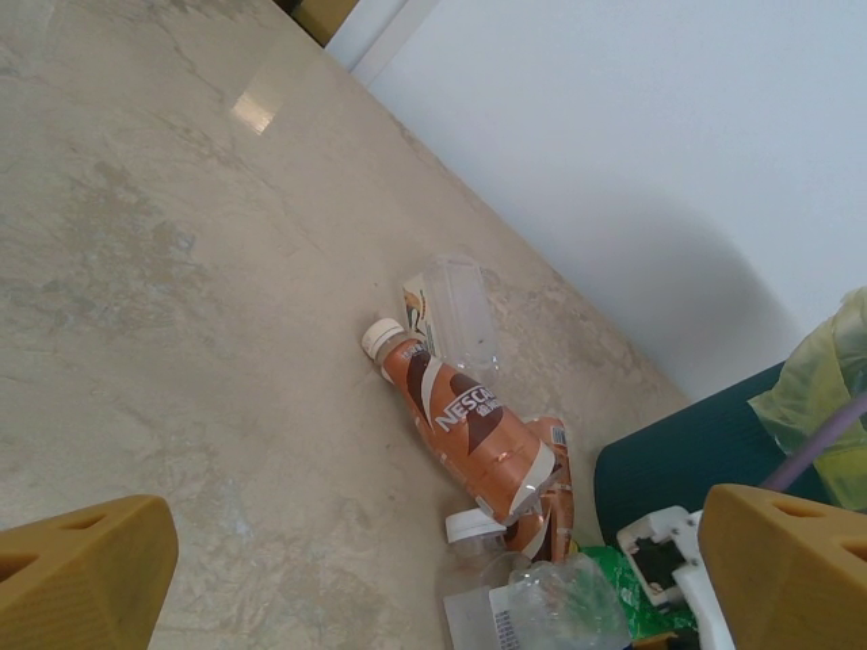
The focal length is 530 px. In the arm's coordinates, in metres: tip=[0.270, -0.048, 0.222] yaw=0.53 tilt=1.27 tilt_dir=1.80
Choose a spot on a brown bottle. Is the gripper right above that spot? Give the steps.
Brown bottle: pixel (482, 443)
Spot straight below the gripper: (82, 648)
Error right in the picture ≈ 0.165 m
Error up in the picture ≈ 0.119 m
Picture right, in the arm's axes = (cos(yaw), sin(yaw)) = (cos(0.53), sin(0.53)) = (0.863, 0.506)
Picture up, in the arm's axes = (-sin(yaw), cos(yaw)) = (-0.506, 0.863)
Move = error right × picture right + error up × picture up = 0.165 × (0.863, 0.506) + 0.119 × (-0.506, 0.863) = (0.082, 0.186) m
Target = tip + move = (0.270, -0.048) + (0.082, 0.186) = (0.352, 0.138) m
Distance to move = √(0.082² + 0.186²) = 0.203 m
Lined up (within 0.02 m)? 0.203 ≥ 0.02, so no
